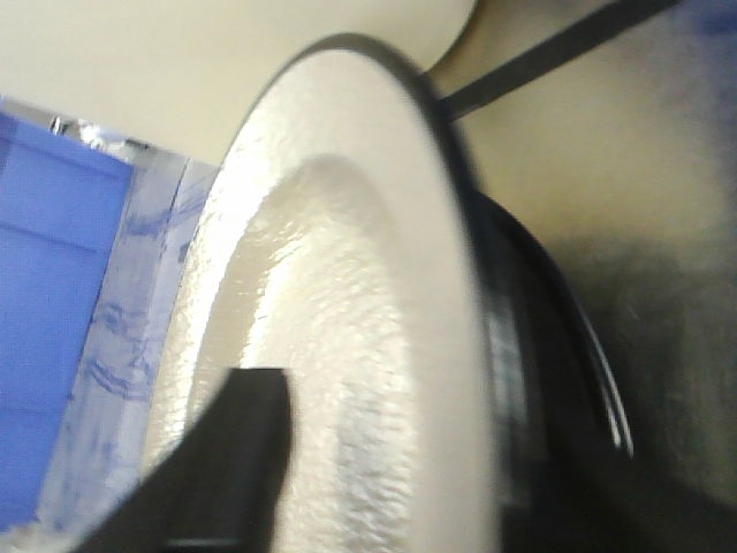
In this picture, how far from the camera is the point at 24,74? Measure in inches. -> 11.2 inches
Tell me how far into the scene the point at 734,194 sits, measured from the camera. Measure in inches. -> 6.3 inches
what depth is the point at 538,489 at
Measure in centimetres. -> 7.7 centimetres
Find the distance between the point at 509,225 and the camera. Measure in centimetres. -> 15.4 centimetres
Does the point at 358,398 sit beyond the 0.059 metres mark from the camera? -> Yes
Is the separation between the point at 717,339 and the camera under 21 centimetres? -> Yes
